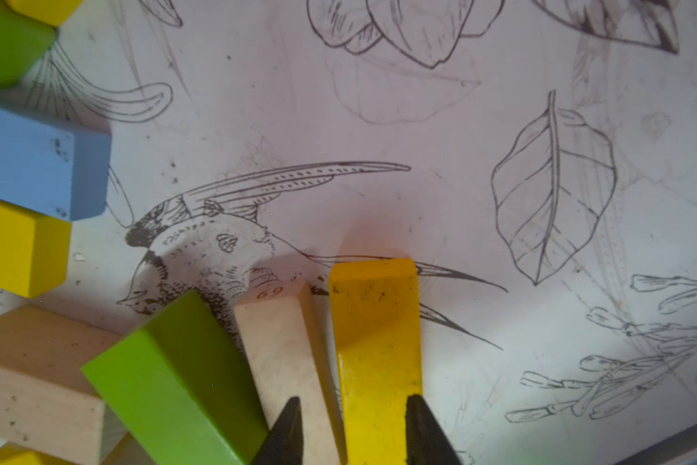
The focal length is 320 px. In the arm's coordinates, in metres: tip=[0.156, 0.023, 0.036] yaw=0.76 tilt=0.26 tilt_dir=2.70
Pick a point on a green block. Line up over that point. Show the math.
Green block: at (170, 376)
Where the gripper would land: (359, 379)
Error right in the picture ≈ -0.060 m
Error up in the picture ≈ 0.006 m
Picture right, in the arm's axes = (cos(yaw), sin(yaw)) = (cos(0.76), sin(0.76)) = (0.725, 0.689)
Picture up, in the arm's axes = (-sin(yaw), cos(yaw)) = (-0.689, 0.725)
Move = error right * picture right + error up * picture up = -0.060 * (0.725, 0.689) + 0.006 * (-0.689, 0.725) = (-0.048, -0.037) m
Target = tip + move = (0.156, 0.023) + (-0.048, -0.037) = (0.108, -0.014) m
Length of the move = sqrt((-0.048)^2 + (-0.037)^2) = 0.061 m
Lined up before the move (within 0.02 m)? 0.061 >= 0.02, so no
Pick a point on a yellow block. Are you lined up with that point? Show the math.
Yellow block: at (372, 288)
Where the gripper would land: (359, 379)
Error right in the picture ≈ 0.004 m
Error up in the picture ≈ 0.032 m
Picture right, in the arm's axes = (cos(yaw), sin(yaw)) = (cos(0.76), sin(0.76)) = (0.725, 0.689)
Picture up, in the arm's axes = (-sin(yaw), cos(yaw)) = (-0.689, 0.725)
Move = error right * picture right + error up * picture up = 0.004 * (0.725, 0.689) + 0.032 * (-0.689, 0.725) = (-0.019, 0.026) m
Target = tip + move = (0.156, 0.023) + (-0.019, 0.026) = (0.137, 0.049) m
Length of the move = sqrt((-0.019)^2 + 0.026^2) = 0.032 m
Lined up (within 0.02 m)? 0.032 >= 0.02, so no
